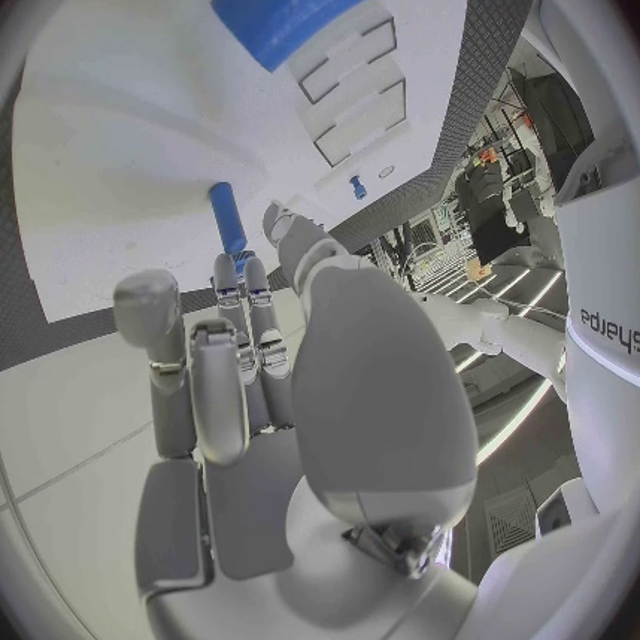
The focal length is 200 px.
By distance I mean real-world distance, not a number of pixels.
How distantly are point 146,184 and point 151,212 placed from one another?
24 millimetres

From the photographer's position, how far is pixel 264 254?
0.299 m

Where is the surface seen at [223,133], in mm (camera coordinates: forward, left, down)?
(83, 52, -81)

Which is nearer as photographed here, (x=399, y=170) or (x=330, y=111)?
(x=330, y=111)

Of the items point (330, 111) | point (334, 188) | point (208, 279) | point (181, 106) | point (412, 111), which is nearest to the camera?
point (181, 106)

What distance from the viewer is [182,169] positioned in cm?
8.6

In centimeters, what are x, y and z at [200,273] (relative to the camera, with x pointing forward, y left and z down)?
(24.1, 16.2, -4.9)

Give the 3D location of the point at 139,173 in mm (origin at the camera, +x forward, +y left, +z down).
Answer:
(69, 96, -62)

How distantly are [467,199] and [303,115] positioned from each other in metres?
2.046

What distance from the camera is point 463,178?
1357 millimetres

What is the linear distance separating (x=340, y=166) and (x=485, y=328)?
0.489 meters

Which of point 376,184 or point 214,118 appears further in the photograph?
point 376,184

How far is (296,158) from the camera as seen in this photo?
0.135 m

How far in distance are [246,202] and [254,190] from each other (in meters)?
0.014

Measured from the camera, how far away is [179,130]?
0.066 metres

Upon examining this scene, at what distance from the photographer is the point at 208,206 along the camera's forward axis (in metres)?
0.128

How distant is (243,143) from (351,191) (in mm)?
166

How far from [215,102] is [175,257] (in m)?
0.147

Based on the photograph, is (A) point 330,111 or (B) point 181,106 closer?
(B) point 181,106

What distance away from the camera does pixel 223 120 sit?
0.248 ft

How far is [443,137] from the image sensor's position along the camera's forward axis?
195mm

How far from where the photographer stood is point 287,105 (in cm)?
8.6

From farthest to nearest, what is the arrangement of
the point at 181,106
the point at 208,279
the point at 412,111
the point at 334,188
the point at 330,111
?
1. the point at 208,279
2. the point at 334,188
3. the point at 412,111
4. the point at 330,111
5. the point at 181,106
